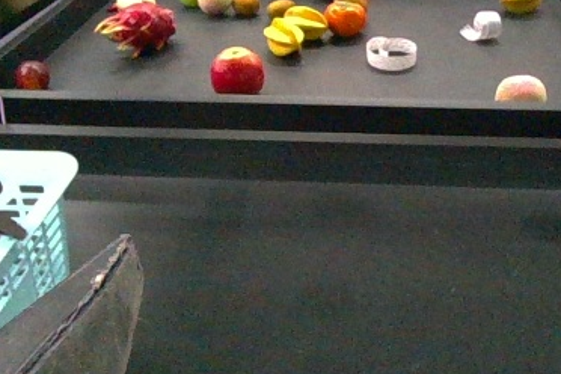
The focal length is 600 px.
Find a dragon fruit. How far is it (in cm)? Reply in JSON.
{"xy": [139, 26], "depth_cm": 115.9}
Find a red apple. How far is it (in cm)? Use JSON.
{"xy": [237, 71], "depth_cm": 101.9}
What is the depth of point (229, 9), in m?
1.389
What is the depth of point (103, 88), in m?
1.089
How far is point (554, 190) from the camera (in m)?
0.818
